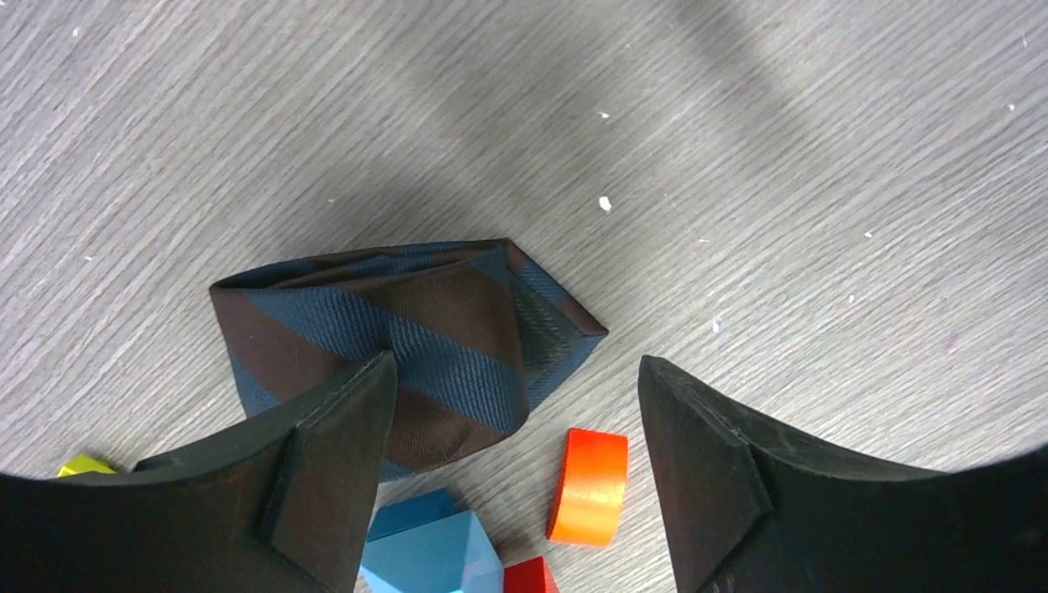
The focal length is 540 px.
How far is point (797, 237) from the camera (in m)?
0.188
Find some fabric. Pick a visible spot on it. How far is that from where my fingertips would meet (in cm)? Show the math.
Where the fingertips would meet: pixel (512, 363), depth ≈ 14.9 cm
Fabric: pixel (490, 334), depth ≈ 16.2 cm
Forward = object depth - fingertip depth = 16.2 - 14.9 = 1.3 cm
Right of the fingertips ≈ -0.7 cm
Down from the fingertips ≈ -0.7 cm
Total distance = √(forward² + right² + down²) = √(1.3² + (-0.7)² + (-0.7)²) = 1.6 cm
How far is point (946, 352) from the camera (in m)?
0.199
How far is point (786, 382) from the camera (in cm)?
20.4
